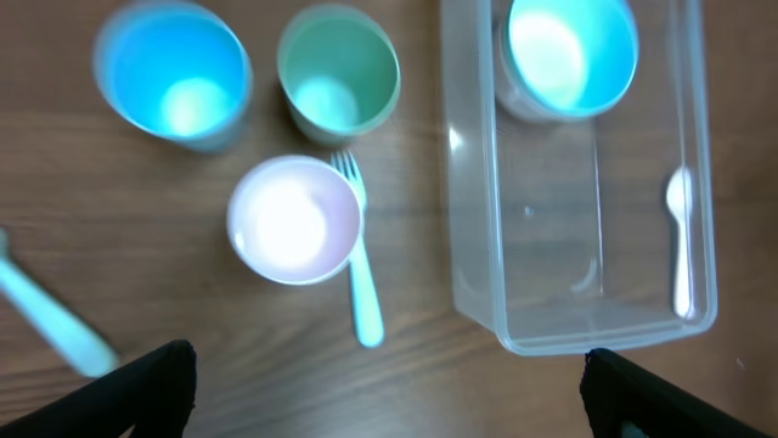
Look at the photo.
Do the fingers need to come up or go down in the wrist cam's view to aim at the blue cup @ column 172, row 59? Up
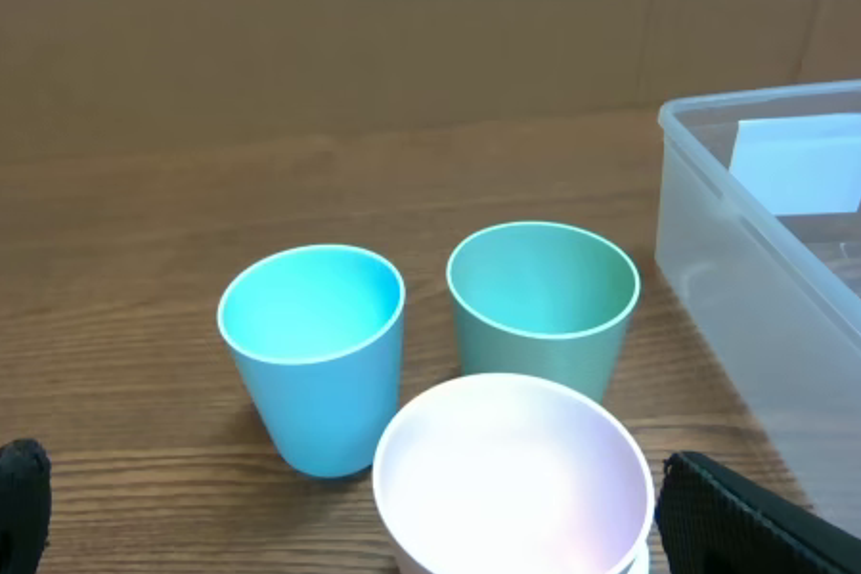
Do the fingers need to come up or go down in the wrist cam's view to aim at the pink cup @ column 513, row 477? Down
